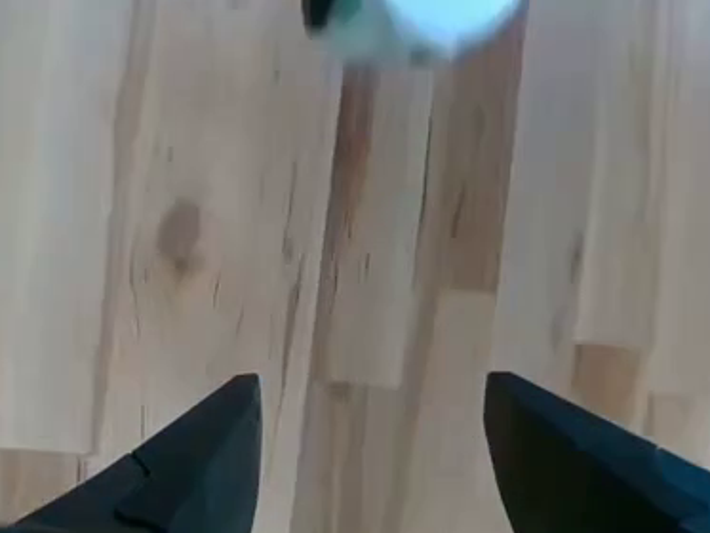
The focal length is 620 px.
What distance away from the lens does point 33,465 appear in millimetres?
250

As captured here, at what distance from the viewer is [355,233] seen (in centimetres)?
28.5

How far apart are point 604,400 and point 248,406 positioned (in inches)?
10.41

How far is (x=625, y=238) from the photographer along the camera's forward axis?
315 mm

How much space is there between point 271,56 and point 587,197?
167mm

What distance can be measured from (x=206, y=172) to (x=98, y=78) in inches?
2.38

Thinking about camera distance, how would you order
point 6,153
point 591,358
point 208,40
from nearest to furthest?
point 6,153, point 208,40, point 591,358

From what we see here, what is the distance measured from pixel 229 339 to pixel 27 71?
0.143m

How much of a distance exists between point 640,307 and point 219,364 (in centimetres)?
20.9

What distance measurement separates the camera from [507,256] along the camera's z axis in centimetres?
30.1

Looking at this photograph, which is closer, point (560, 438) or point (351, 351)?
point (560, 438)

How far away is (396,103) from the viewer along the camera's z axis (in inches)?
11.51

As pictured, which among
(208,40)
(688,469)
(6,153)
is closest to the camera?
(688,469)

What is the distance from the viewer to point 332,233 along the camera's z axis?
11.13 inches

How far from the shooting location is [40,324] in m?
0.253

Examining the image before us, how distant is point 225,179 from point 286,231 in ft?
0.115

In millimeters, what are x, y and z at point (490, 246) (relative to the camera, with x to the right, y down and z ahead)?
(64, -9, 299)

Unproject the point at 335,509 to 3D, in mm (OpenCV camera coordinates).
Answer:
(-9, 111, 278)

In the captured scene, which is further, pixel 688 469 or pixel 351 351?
pixel 351 351

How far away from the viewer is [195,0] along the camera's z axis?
0.274m

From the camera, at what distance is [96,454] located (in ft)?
0.840

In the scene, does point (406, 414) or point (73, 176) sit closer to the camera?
point (73, 176)

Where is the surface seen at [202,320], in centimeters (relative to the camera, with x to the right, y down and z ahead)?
(-6.7, 2.4, 26.8)
